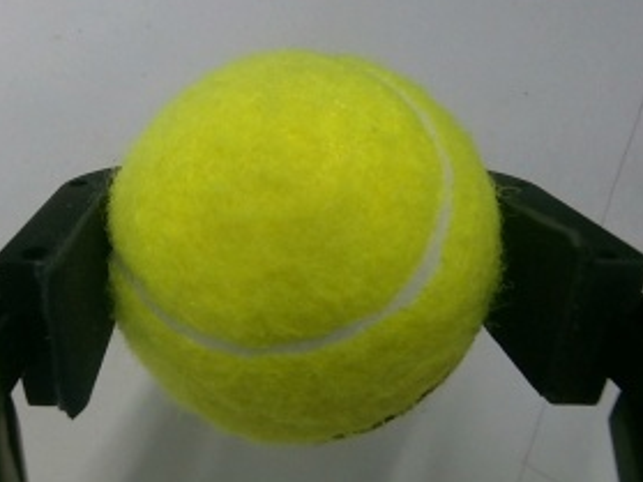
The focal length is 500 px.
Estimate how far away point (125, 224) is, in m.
0.087
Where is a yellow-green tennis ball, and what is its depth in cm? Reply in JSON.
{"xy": [303, 213], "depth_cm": 7.5}
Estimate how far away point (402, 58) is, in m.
0.207
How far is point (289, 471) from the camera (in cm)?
13.4
